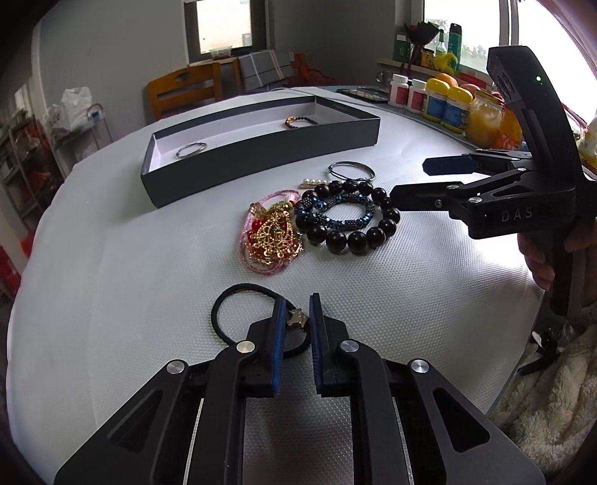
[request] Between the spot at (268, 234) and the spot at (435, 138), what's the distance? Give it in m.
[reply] 0.392 meters
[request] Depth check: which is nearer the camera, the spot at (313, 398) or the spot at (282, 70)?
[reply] the spot at (313, 398)
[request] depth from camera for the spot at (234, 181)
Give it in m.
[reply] 0.226 meters
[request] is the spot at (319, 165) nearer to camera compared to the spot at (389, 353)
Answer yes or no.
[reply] no
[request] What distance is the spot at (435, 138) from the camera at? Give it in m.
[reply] 0.341 meters
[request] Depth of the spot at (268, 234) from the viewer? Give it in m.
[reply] 0.147 meters
